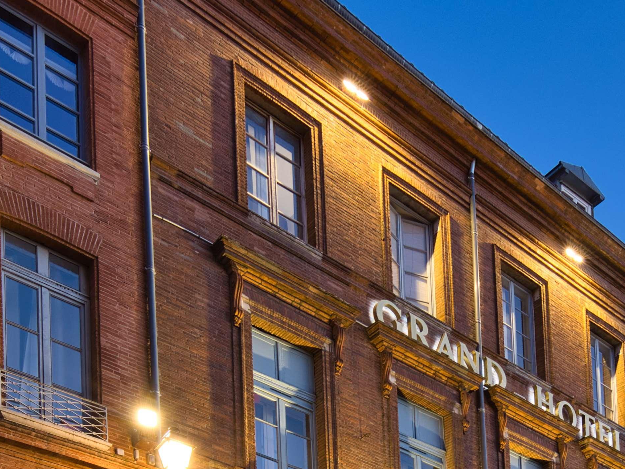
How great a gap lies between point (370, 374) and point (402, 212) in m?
3.73

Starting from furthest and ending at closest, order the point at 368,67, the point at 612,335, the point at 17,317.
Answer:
1. the point at 612,335
2. the point at 368,67
3. the point at 17,317

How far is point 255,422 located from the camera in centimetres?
1844

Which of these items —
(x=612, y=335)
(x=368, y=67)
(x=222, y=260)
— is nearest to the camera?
(x=222, y=260)

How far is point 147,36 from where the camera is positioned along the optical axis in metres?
18.4

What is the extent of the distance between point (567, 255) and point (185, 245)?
11.4 metres

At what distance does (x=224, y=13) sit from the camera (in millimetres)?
19822

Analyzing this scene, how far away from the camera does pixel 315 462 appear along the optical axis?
63.4ft

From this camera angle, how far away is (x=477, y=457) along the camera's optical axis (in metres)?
22.5

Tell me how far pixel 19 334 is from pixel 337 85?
8126 mm

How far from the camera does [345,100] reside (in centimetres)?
2191

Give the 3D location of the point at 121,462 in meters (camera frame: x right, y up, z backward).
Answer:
(-2.15, -2.57, -15.61)

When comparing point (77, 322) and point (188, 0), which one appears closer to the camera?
point (77, 322)

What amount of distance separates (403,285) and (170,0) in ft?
21.1

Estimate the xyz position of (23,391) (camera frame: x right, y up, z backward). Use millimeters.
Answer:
(-3095, -1690, -14946)

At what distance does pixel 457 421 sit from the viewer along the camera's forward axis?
22324mm

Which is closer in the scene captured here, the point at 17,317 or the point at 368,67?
the point at 17,317

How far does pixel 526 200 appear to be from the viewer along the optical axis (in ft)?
85.4

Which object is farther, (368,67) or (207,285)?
(368,67)

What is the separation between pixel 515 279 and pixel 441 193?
2933 mm

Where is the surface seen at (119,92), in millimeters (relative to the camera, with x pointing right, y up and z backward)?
(-2419, 1780, -17587)

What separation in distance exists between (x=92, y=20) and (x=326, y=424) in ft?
21.0

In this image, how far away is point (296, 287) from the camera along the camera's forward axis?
19.4m
